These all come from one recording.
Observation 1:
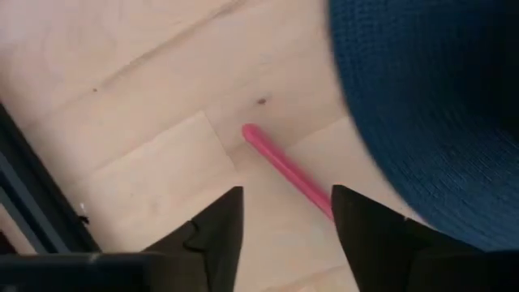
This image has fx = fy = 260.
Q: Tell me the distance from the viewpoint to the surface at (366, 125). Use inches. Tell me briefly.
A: About 6.6 inches.
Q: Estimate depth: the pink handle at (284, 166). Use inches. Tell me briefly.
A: Looks like 6.7 inches.
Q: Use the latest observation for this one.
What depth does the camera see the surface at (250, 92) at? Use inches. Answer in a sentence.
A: It's roughly 6.6 inches from the lens.
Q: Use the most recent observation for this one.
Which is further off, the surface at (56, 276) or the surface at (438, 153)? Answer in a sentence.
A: The surface at (438, 153) is the more distant one.
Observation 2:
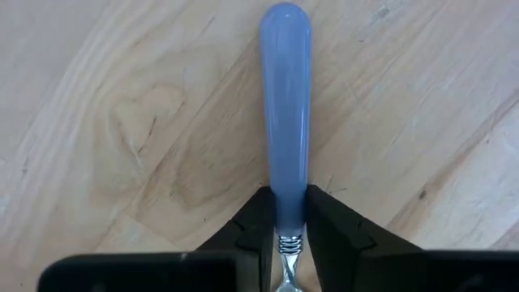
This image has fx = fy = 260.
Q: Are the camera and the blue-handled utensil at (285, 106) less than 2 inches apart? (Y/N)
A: N
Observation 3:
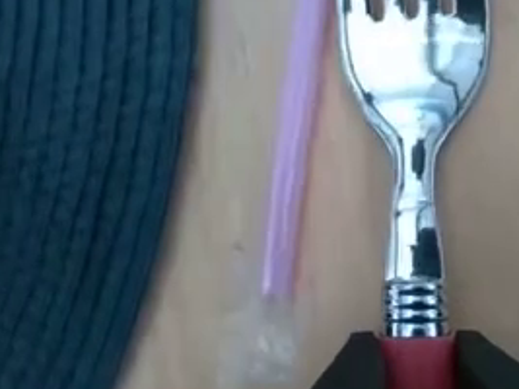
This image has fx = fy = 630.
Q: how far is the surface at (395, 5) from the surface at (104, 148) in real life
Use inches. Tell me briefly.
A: Just about 2.5 inches.
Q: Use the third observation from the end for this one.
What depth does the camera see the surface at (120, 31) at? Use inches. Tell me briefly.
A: About 6.4 inches from the camera.
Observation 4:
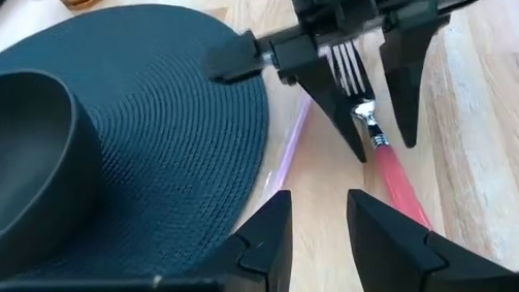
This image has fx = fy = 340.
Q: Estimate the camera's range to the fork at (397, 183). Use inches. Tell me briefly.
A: Maybe 8.6 inches.
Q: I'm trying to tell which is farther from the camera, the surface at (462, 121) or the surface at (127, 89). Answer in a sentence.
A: The surface at (127, 89) is more distant.
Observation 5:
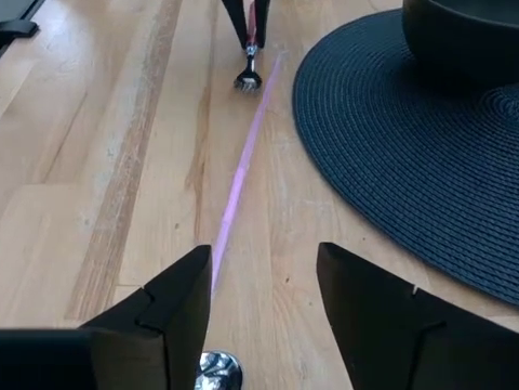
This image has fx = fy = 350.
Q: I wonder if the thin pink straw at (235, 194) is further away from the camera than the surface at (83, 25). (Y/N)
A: N
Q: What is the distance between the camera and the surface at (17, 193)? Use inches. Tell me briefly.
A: Looks like 9.6 inches.
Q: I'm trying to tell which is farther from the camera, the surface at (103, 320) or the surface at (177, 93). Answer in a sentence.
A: The surface at (177, 93) is the more distant one.
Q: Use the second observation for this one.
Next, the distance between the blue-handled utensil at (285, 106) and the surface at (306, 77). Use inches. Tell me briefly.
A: approx 0.4 inches
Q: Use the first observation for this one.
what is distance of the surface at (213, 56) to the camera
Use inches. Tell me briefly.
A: 6.5 inches, roughly.
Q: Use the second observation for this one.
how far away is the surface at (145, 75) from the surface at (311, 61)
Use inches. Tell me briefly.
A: Estimated: 2.2 inches.
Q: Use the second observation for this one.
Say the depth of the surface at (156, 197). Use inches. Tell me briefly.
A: About 3.9 inches from the camera.
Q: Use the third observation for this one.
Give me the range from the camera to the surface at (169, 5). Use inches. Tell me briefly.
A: Around 5.1 inches.
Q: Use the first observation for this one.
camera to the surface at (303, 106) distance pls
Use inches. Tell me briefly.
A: Roughly 6.6 inches from the viewpoint.
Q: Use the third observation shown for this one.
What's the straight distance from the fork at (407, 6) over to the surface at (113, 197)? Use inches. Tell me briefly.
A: Looks like 2.7 inches.
